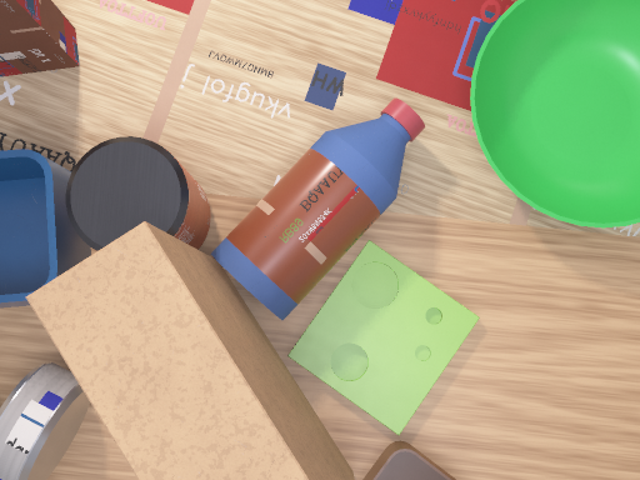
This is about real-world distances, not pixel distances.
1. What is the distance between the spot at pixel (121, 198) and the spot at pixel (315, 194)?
Around 4.9 inches.
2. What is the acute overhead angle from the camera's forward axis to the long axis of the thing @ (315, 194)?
Around 42 degrees.
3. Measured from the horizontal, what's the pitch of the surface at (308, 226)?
Around 9 degrees.
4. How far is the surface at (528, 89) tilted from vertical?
Around 85 degrees.
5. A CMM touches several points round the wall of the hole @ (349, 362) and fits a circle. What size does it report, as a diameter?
Around 1.1 inches.
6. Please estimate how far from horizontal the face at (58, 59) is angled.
Around 90 degrees.
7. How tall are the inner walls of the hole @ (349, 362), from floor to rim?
Around 0.3 inches.
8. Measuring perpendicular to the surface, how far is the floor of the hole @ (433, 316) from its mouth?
Around 0.2 inches.
